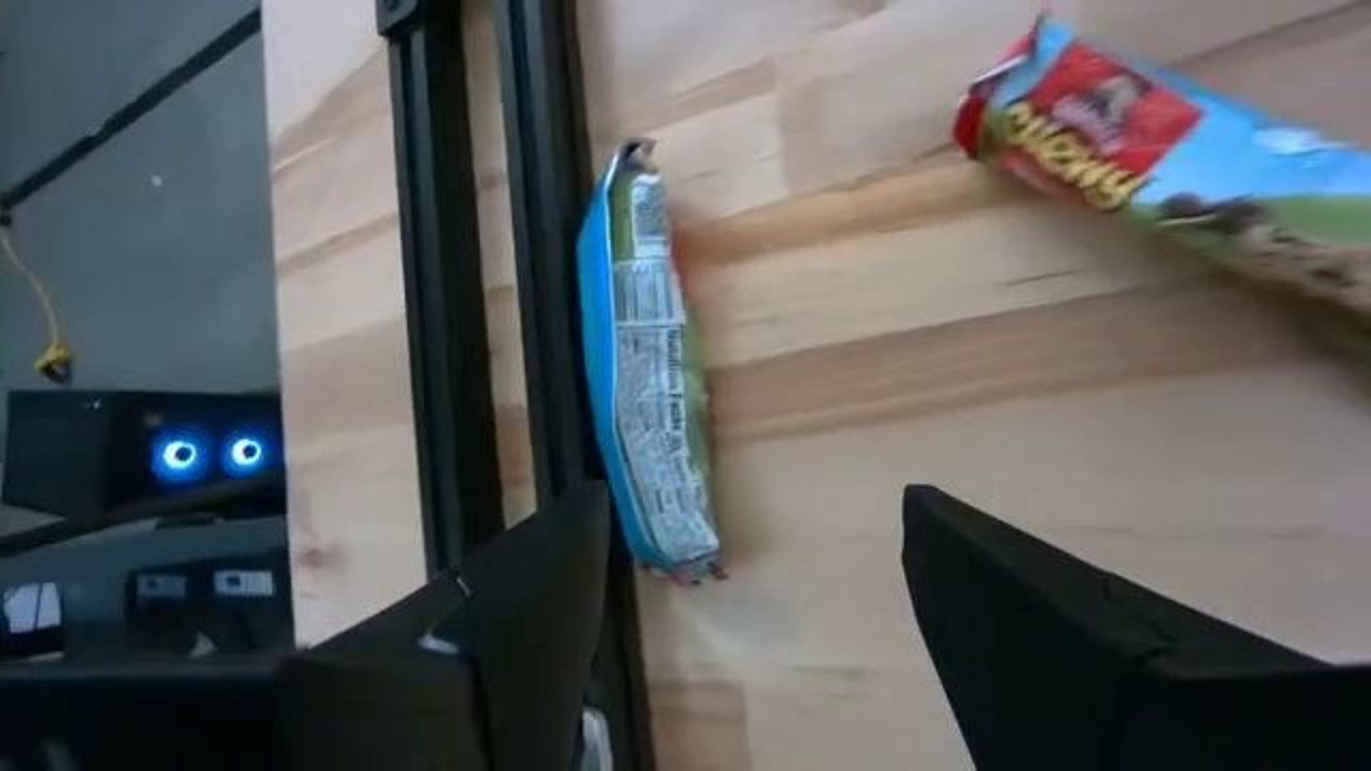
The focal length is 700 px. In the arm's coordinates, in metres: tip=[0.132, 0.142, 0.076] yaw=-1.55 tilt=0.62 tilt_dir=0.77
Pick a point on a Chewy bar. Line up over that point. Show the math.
Chewy bar: pixel (645, 363)
Where the gripper would land: (872, 488)
Gap right in the image ≈ -0.060 m
Gap up in the image ≈ 0.036 m
Image right, in the arm's axes = (cos(yaw), sin(yaw)) = (cos(-1.55), sin(-1.55)) = (0.021, -1.000)
Image up, in the arm's axes = (-sin(yaw), cos(yaw)) = (1.000, 0.021)
Move = gap right × image right + gap up × image up = -0.060 × (0.021, -1.000) + 0.036 × (1.000, 0.021) = (0.035, 0.061) m
New position = tip + move = (0.132, 0.142) + (0.035, 0.061) = (0.167, 0.203) m
Distance to move = √(0.035² + 0.061²) = 0.070 m
Lined up already (within 0.02 m)? 0.070 ≥ 0.02, so no
